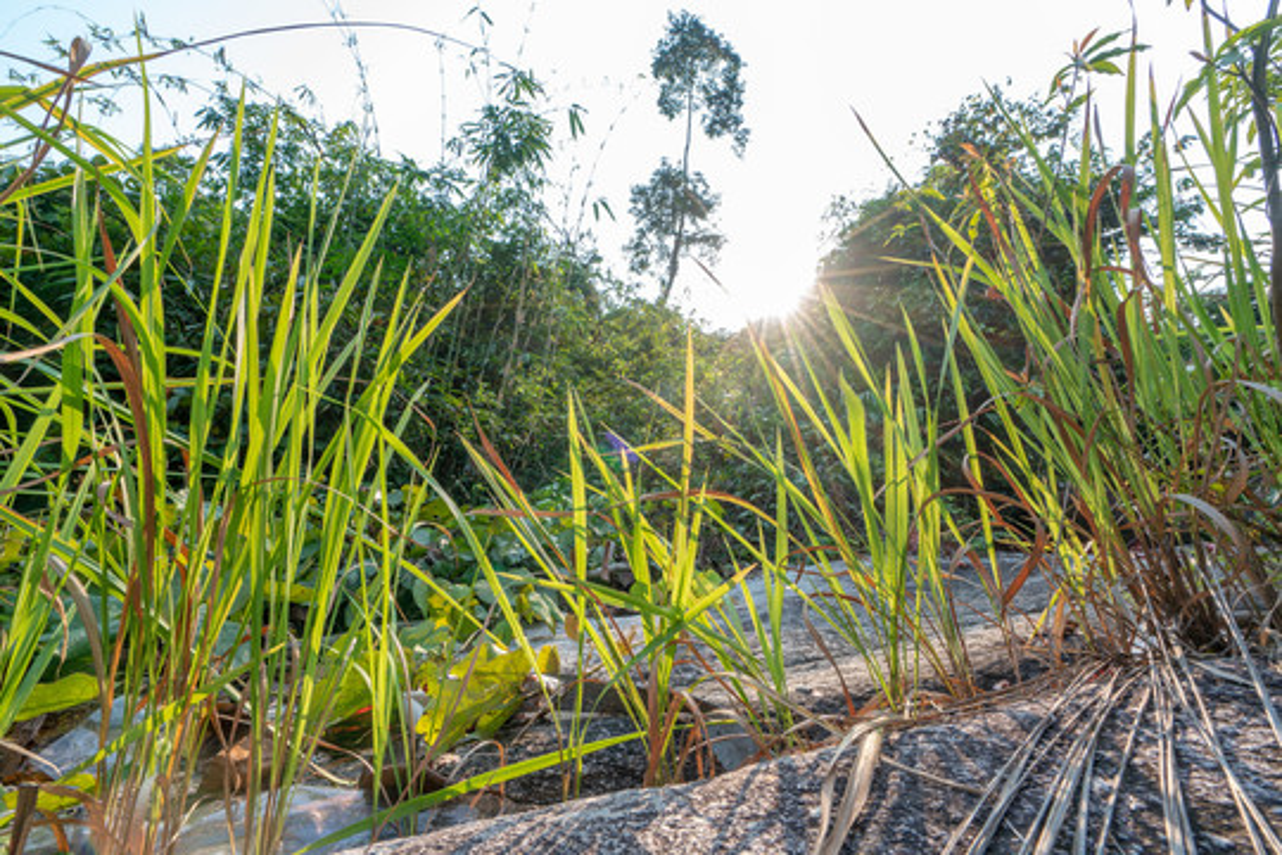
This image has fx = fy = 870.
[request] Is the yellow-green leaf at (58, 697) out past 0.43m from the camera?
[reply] Yep
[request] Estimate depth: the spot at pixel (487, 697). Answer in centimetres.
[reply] I'd estimate 105.4cm.
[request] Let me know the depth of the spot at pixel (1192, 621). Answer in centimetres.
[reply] It's roughly 78.5cm from the lens.
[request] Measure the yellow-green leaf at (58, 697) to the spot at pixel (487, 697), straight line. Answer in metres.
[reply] About 0.440m.
